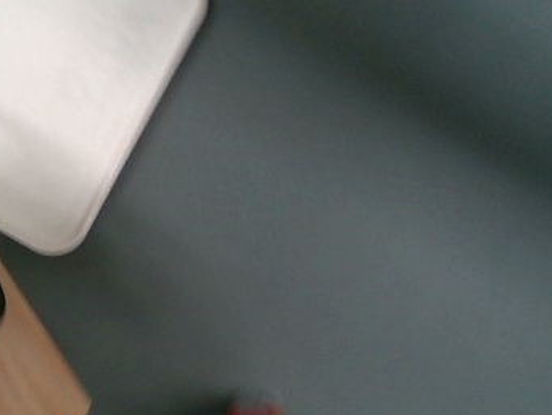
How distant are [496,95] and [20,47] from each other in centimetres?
39.6

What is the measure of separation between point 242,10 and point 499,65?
21.4 centimetres

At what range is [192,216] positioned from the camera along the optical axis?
53.0 cm

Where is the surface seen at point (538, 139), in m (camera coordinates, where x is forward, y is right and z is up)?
(0.544, 0.213, 0.055)

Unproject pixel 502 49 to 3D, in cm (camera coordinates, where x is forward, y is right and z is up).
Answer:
(53.5, 18.1, 12.7)

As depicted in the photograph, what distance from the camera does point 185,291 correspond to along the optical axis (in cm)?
53.5

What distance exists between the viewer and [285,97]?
52.6cm

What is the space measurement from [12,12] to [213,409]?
15.17 inches

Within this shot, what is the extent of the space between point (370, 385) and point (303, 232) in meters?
0.150

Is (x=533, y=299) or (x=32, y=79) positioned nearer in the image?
(x=32, y=79)

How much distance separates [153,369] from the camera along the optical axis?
0.540 metres

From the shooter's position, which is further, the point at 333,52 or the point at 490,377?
the point at 490,377

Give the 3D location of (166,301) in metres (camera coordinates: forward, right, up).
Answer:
(0.535, -0.096, -0.083)

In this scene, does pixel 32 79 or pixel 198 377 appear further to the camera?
pixel 198 377

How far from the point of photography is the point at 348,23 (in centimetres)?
52.4

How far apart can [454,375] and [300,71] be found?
0.295 metres

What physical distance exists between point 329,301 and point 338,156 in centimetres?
12.5

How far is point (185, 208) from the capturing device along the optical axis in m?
0.529

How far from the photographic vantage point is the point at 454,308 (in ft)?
1.813

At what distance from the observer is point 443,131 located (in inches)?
21.18

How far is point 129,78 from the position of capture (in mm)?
515
